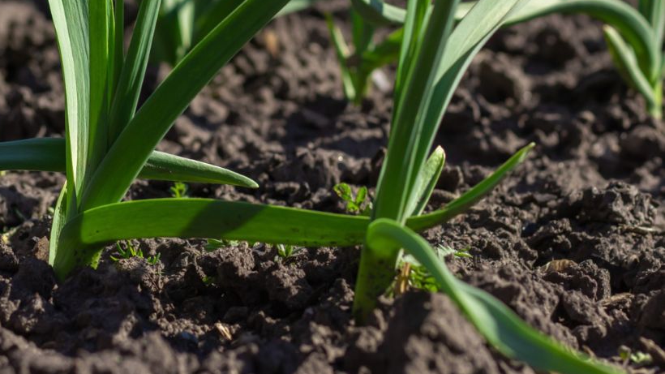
The camera sees the plant stem near (373, 278) at a depth of 56.7 centimetres.
In this image, the depth of the young seedling near (414, 79) is roughly 53.8 centimetres.
A grasp on the plant stem near (373, 278) requires a jaw opening of about 1.2 centimetres.
As the crow flies, the young seedling near (414, 79) to the plant stem near (373, 278) is 7.7 centimetres.
